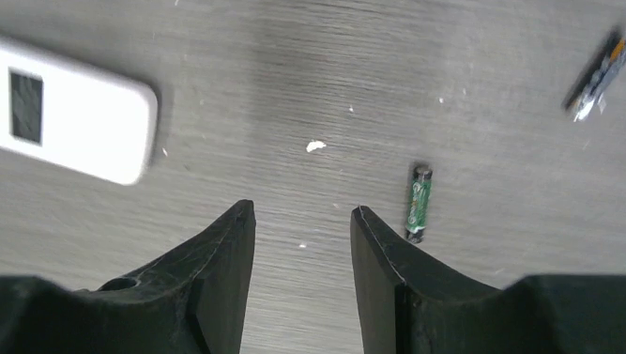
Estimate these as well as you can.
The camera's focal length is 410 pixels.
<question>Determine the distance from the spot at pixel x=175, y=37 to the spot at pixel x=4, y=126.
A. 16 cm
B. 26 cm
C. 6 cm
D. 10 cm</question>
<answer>D</answer>
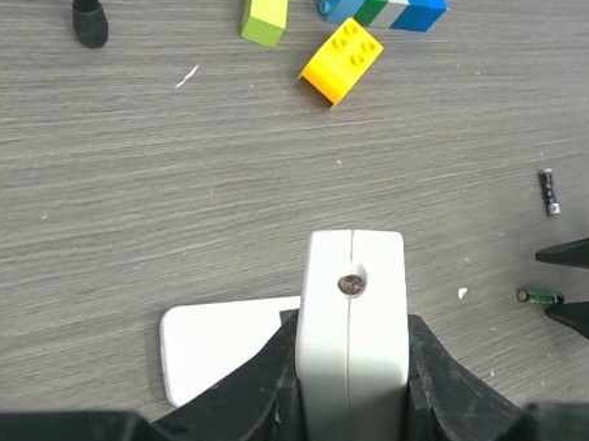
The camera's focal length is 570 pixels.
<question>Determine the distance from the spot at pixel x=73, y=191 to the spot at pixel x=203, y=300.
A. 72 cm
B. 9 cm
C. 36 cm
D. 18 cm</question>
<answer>B</answer>
